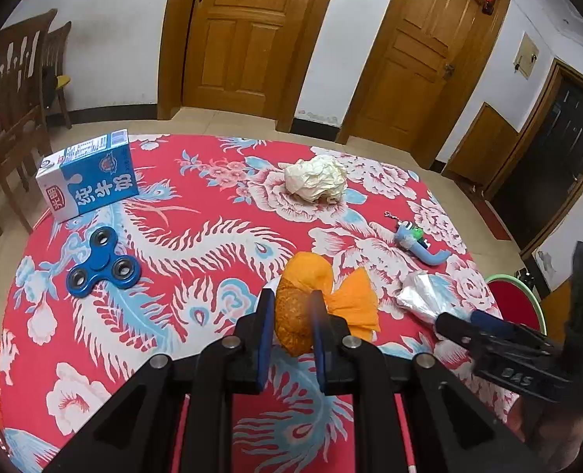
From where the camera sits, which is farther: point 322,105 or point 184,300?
point 322,105

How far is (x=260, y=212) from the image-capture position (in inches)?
9.56

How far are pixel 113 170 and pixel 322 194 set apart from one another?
22.5 cm

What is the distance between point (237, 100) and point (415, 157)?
1.667 m

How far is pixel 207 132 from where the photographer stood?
1385 millimetres

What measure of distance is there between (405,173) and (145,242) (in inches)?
16.54

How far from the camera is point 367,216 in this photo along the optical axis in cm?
28.1

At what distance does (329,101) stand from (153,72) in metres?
1.249

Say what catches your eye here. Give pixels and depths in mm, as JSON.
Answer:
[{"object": "orange wad", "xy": [298, 308], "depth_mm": 120}]

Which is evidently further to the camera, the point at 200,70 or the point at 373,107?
the point at 373,107

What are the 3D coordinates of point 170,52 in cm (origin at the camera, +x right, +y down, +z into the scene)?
(-80.3, -120.9, 108.1)

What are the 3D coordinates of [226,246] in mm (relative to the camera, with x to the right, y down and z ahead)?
(-57, 8, 205)

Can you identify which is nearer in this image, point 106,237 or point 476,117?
point 106,237

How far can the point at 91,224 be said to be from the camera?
0.584 feet

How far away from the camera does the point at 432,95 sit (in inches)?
62.29

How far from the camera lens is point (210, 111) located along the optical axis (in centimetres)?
161.6

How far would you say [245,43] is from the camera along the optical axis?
1260 mm

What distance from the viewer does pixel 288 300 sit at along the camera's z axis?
0.123 m
